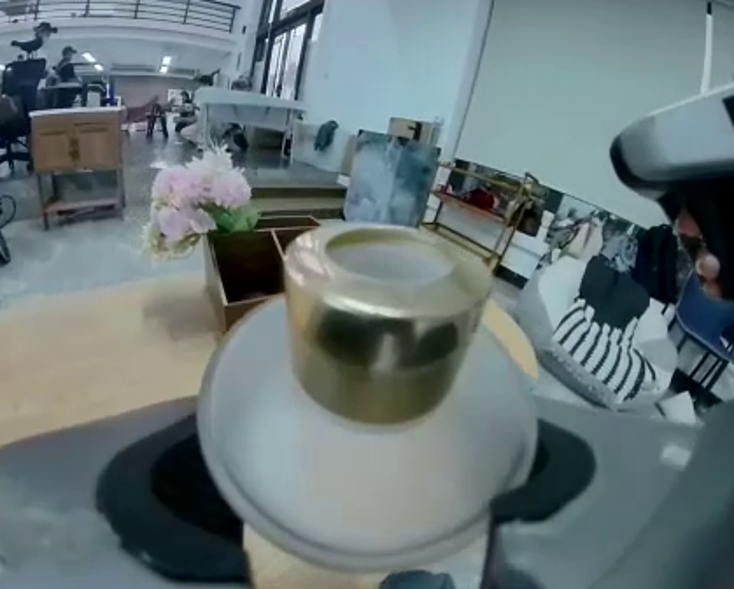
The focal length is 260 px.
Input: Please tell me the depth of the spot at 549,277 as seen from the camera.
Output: 123.6 centimetres.
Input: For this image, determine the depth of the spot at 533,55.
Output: 126.8 centimetres.
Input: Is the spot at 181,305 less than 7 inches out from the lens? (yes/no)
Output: No.
